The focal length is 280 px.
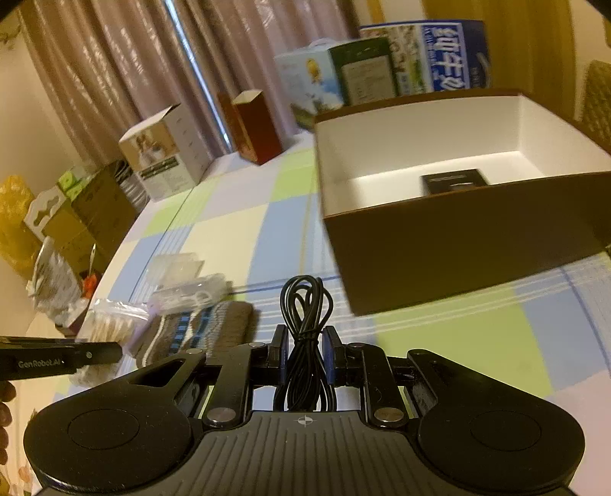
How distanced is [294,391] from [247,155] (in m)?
0.57

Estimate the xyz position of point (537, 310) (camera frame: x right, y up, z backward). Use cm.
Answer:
(22.3, -4.6, -20.2)

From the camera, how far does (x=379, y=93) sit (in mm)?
425

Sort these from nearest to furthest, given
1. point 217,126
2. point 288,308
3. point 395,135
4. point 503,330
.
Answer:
point 288,308
point 503,330
point 395,135
point 217,126

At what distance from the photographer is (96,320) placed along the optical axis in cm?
21.7

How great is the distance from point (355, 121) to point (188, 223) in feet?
1.13

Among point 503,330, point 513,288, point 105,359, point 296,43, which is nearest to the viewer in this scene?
point 105,359

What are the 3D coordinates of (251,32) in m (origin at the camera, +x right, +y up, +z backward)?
(-0.245, 1.095, -1.013)

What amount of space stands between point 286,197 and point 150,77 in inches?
52.16

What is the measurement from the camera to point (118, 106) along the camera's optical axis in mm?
1150

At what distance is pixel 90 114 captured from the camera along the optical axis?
1218mm

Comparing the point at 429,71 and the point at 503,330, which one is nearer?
the point at 503,330

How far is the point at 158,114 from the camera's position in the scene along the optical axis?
0.53 meters

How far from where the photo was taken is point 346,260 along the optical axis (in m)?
0.22

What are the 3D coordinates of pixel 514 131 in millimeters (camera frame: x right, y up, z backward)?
(349, 217, -338)

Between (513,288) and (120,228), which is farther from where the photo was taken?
(120,228)

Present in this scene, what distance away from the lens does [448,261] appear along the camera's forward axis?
0.701 feet

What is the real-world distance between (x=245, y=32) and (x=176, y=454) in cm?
152.1

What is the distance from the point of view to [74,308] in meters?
0.83

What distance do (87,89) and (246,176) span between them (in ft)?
5.04

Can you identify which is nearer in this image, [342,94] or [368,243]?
[368,243]

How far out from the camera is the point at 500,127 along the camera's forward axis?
33.8 centimetres

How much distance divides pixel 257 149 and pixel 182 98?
41.53 inches
